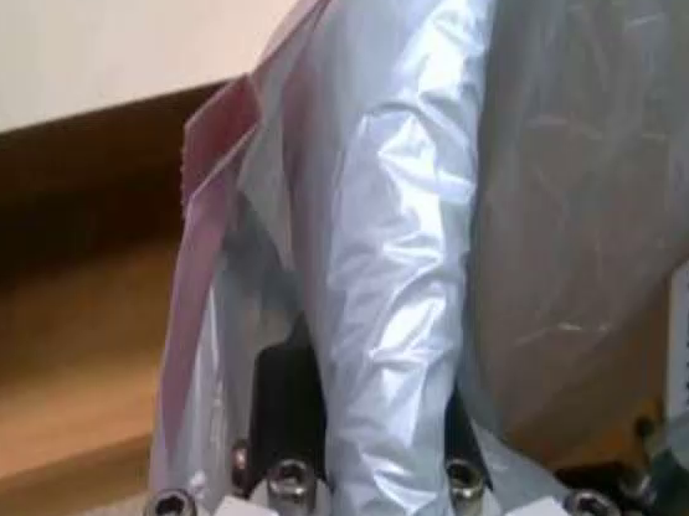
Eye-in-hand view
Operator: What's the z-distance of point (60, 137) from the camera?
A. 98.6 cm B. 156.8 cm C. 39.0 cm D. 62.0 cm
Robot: D
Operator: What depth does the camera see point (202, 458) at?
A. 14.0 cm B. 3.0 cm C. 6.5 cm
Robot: A
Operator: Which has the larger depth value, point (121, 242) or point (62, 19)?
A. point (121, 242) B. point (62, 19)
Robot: A
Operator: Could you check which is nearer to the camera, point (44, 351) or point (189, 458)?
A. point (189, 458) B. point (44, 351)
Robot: A
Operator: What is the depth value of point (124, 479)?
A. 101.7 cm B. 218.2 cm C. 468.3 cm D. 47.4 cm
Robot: D
